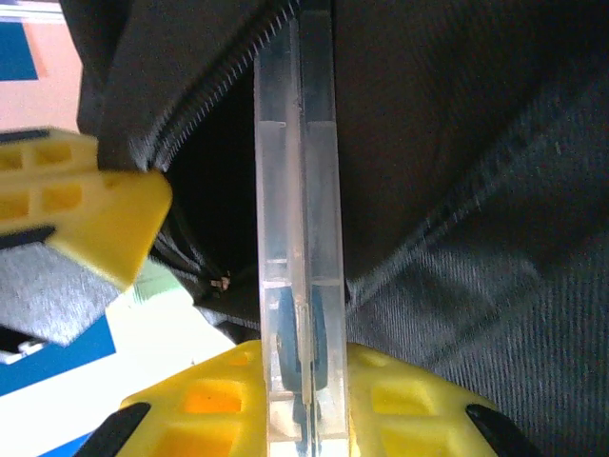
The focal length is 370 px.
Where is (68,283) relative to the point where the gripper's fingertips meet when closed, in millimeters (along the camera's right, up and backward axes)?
(-68, 18, -12)

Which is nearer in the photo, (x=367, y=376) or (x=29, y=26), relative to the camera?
(x=367, y=376)

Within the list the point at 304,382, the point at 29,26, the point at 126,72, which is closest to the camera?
the point at 304,382

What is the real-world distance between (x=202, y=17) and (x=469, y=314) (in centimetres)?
9.6

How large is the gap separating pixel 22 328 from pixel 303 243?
96mm

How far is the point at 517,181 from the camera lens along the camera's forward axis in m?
0.080

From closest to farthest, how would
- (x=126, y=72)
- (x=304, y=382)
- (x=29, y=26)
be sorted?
(x=304, y=382) < (x=126, y=72) < (x=29, y=26)

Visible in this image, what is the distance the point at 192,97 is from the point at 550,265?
0.086 metres

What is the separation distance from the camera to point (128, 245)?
113 millimetres

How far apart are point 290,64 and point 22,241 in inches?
3.10

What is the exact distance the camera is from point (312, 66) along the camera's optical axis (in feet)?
0.261

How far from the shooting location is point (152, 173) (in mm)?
116

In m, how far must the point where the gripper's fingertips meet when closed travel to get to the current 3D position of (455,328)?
0.042

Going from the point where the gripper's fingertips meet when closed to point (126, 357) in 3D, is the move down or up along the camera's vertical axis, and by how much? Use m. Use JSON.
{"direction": "down", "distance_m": 0.221}

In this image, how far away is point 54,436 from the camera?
2.166ft

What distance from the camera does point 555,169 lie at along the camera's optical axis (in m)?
0.074

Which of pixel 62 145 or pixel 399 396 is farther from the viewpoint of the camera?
pixel 62 145

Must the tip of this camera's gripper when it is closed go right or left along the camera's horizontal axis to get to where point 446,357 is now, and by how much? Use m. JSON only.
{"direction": "right", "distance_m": 0.040}

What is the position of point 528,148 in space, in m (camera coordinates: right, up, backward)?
(0.047, 0.016, -0.076)

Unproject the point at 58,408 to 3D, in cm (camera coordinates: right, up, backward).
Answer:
(-43.6, -32.7, -66.3)

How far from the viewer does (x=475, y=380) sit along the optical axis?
0.101 meters

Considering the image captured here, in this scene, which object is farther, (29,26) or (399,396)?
(29,26)

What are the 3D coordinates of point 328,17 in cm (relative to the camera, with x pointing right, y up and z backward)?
(0.6, 4.6, -8.1)

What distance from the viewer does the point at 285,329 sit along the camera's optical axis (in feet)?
0.237

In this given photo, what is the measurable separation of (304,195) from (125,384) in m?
0.798

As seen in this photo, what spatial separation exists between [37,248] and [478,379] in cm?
12.0

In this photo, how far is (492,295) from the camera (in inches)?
3.57
